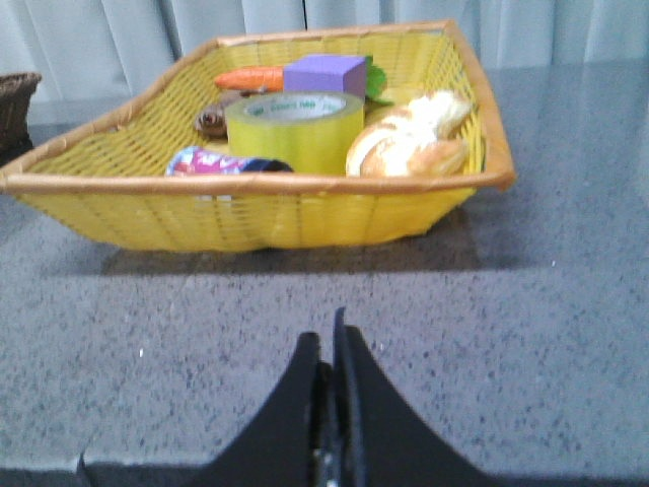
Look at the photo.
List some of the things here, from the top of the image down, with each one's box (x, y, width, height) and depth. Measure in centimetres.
1. yellow basket: [0, 20, 515, 232], 26.6 cm
2. purple block: [284, 55, 82, 43], 44.3 cm
3. orange carrot: [214, 66, 70, 25], 54.4 cm
4. bread roll: [346, 90, 125, 87], 29.8 cm
5. yellow tape roll: [225, 91, 139, 84], 36.0 cm
6. purple can: [165, 146, 127, 30], 32.0 cm

